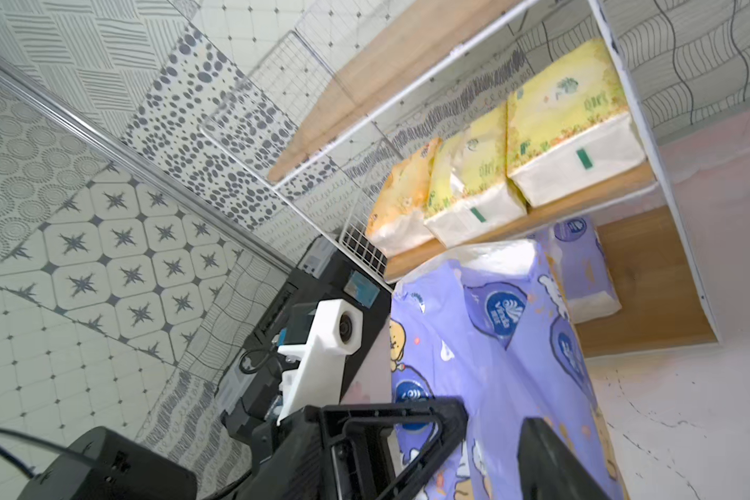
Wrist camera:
depth reading for the purple pack near (482, 337) (cm) = 18.1
the purple pack near (482, 337) lateral displacement (cm; count left as positive) = -3.2
